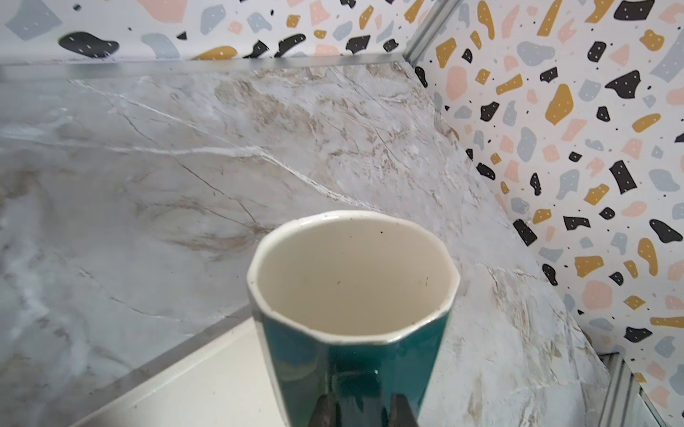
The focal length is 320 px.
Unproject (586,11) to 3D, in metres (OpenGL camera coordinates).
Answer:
(0.396, 0.303, -0.501)

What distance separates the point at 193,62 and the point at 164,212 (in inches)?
8.32

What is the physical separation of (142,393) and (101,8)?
34.2 centimetres

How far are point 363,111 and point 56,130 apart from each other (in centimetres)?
37.3

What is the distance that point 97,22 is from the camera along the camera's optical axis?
35.6cm

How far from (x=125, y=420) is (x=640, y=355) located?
825 mm

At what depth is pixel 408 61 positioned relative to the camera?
714mm

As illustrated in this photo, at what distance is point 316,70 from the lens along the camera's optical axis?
1.711 feet

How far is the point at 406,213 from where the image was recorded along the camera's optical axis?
475mm

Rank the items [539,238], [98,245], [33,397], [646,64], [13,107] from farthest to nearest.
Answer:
[539,238]
[646,64]
[13,107]
[98,245]
[33,397]

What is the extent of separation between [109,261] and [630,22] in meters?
0.733

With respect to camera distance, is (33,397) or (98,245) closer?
(33,397)

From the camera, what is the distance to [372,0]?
537mm

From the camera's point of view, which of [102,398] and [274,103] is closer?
[102,398]

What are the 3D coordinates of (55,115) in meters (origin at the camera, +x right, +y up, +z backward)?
(-0.259, 0.083, -0.320)

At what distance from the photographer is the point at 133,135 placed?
1.125 feet

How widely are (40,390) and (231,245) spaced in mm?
165

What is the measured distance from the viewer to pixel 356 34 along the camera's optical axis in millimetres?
584

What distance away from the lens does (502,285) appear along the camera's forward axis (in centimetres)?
50.7

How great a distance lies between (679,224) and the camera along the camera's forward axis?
48.1 cm

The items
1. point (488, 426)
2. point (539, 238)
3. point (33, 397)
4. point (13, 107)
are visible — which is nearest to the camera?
point (33, 397)

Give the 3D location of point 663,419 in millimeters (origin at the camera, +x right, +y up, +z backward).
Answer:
(649, -387, -563)

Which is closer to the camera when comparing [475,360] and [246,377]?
[246,377]
